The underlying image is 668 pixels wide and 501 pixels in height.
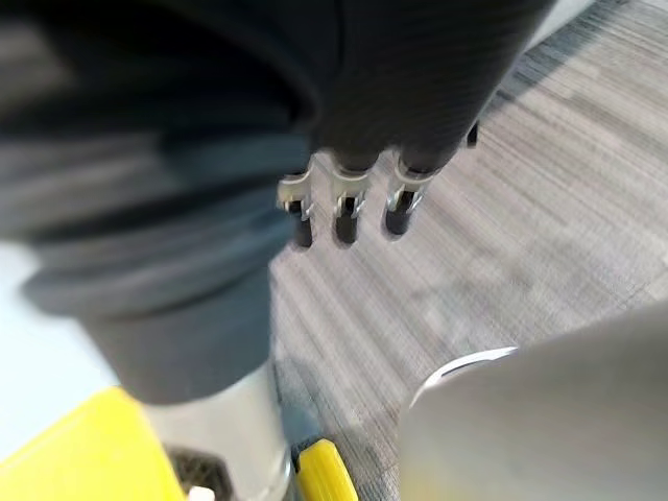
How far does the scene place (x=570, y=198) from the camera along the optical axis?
0.55 meters

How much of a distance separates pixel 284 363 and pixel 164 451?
62.0 cm

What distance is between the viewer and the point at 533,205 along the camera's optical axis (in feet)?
1.87

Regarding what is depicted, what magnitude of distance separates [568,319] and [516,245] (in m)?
0.14

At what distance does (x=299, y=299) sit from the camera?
70.8 cm

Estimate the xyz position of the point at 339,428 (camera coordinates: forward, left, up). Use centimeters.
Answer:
(58.8, -2.8, -31.0)

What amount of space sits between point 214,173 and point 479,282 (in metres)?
0.60

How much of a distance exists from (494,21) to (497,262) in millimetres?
587

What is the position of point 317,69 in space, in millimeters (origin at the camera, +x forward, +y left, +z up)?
(52, 1, 31)

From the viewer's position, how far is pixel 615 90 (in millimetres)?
572

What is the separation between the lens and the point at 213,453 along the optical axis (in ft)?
0.27

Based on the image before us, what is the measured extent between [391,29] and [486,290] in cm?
58.6

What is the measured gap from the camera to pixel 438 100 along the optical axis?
0.07m

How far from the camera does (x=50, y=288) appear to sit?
5.1 cm

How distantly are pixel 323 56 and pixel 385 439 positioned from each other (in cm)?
61.6

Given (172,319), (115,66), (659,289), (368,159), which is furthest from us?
(659,289)

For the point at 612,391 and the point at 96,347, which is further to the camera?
the point at 612,391

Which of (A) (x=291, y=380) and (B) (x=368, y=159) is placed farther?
(A) (x=291, y=380)

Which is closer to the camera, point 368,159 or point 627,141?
point 368,159

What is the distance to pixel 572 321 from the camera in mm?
495

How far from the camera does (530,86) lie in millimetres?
640

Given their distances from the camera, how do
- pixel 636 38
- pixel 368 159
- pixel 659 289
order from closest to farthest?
pixel 368 159 < pixel 659 289 < pixel 636 38

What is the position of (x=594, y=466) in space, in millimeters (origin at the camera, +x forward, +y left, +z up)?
(128, -112, -84)
